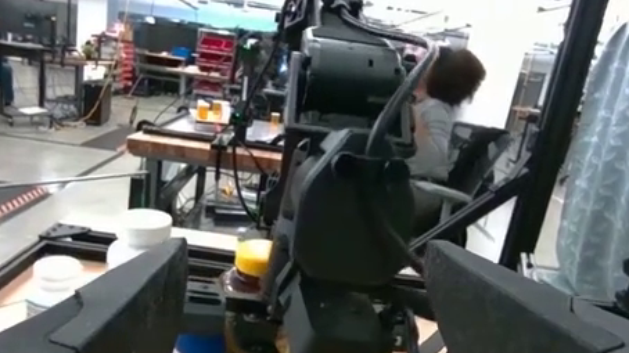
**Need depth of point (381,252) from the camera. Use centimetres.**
I'd say 26.2 cm.

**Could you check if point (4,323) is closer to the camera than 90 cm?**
Yes.

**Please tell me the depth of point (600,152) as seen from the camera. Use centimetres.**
Roughly 287.6 cm.

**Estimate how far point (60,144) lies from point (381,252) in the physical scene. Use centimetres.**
Somewhere around 483.4 cm.

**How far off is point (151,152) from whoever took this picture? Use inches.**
Point (151,152) sits about 64.0 in away.

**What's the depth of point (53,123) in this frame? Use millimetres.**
Maybe 4861 mm.

